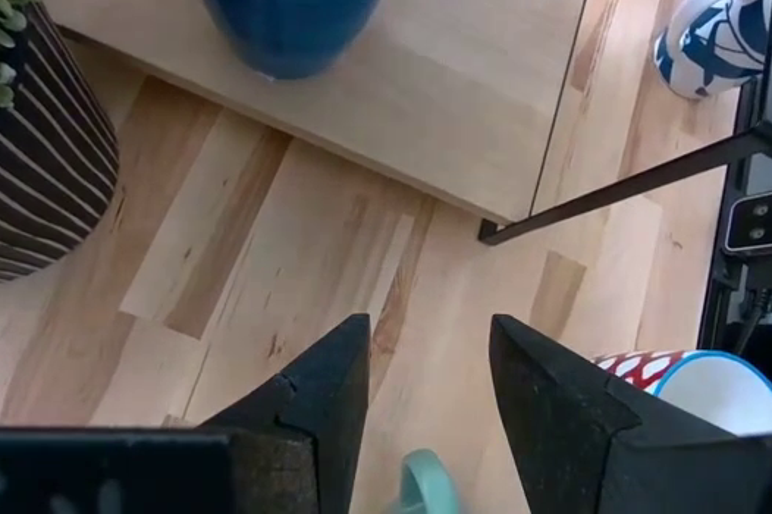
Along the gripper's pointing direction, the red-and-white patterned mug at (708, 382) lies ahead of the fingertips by 3.8 inches.
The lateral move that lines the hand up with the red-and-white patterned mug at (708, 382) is 5.6 inches right.
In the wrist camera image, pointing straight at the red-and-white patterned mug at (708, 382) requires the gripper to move down.
